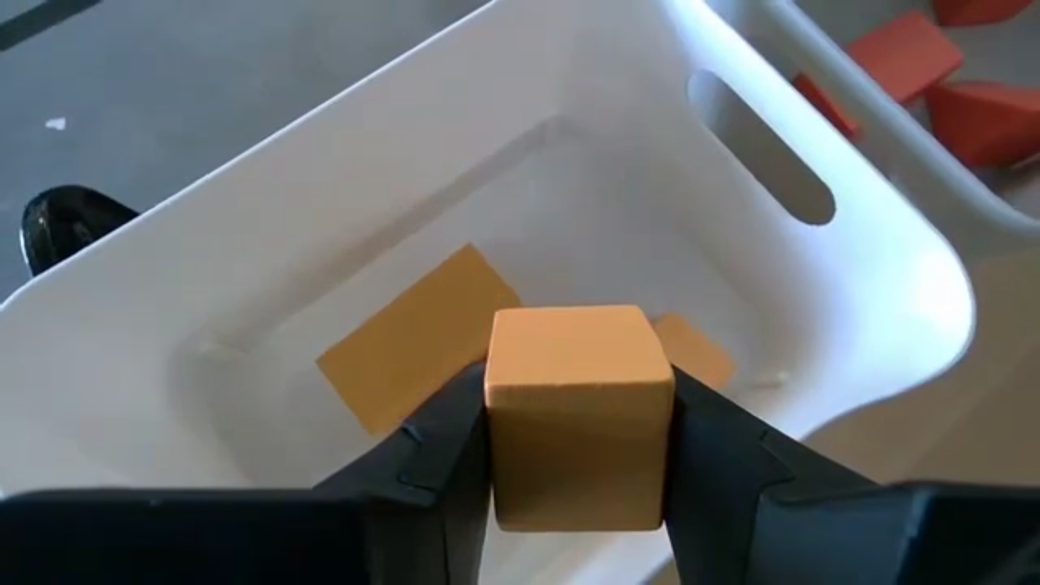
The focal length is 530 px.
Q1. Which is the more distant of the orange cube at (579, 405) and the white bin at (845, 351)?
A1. white bin

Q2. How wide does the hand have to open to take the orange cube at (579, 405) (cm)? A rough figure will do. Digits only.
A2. 3

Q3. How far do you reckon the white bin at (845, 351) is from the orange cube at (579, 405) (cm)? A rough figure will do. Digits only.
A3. 11

